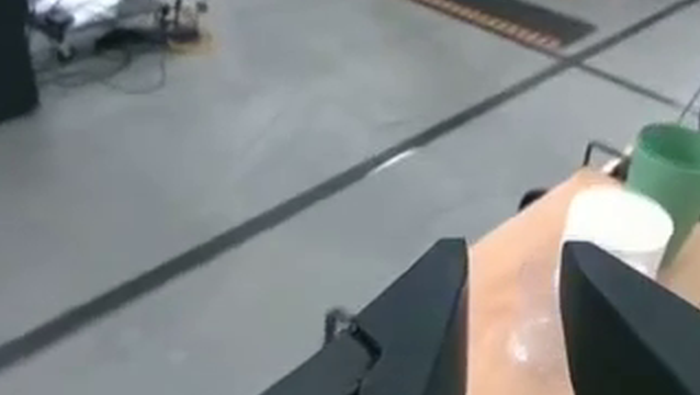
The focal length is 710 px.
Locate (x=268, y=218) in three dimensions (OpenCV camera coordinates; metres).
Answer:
(-0.228, 0.057, 2.142)

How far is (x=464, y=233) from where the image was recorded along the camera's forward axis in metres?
2.082

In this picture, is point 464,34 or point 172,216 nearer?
point 172,216

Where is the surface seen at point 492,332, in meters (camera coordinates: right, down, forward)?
(0.111, 0.104, 0.547)

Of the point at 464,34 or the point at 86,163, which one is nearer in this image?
the point at 86,163

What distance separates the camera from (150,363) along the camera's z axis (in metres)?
1.750

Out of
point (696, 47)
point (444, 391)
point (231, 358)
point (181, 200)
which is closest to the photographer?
point (444, 391)

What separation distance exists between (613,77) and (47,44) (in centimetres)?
226.0

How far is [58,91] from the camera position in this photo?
2671mm

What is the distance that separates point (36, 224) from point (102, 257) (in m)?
0.249

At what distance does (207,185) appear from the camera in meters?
2.271

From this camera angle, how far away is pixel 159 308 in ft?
6.157

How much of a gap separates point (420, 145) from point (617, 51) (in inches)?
46.78

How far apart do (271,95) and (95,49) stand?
76.0 cm

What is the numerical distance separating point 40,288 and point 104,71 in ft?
3.671

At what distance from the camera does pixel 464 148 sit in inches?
94.95

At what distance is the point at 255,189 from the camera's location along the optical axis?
7.395 ft

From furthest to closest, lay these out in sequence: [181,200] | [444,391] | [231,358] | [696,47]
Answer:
[696,47] → [181,200] → [231,358] → [444,391]

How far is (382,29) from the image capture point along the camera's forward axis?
122.37 inches

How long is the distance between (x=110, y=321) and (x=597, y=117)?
177.6cm

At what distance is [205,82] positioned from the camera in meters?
2.738

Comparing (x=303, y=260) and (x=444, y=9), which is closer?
(x=303, y=260)

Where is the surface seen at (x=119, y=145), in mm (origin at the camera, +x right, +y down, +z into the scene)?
(-733, -173, 2417)
